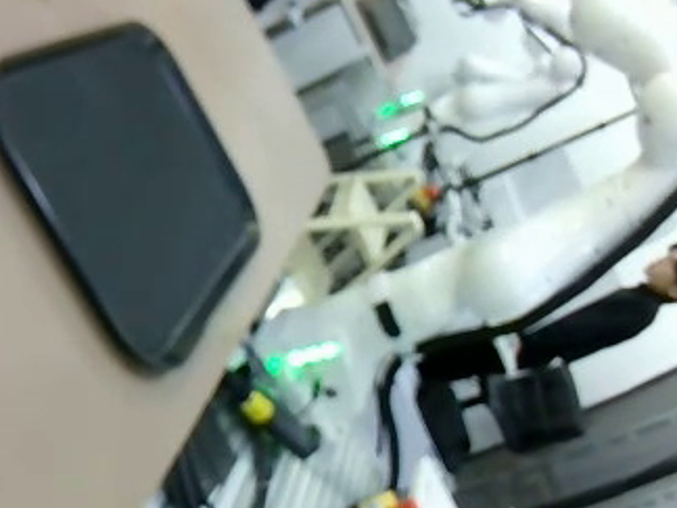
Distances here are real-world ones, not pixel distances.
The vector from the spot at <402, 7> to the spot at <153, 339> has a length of 2.15 m.
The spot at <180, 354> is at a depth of 0.57 m.
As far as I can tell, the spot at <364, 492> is 1.24 m from the camera.
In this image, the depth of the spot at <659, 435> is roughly 3.84 m.
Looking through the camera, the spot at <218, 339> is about 0.66 m away.
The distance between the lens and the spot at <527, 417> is 3.41 m.
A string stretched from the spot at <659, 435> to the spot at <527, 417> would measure 1.01 m.
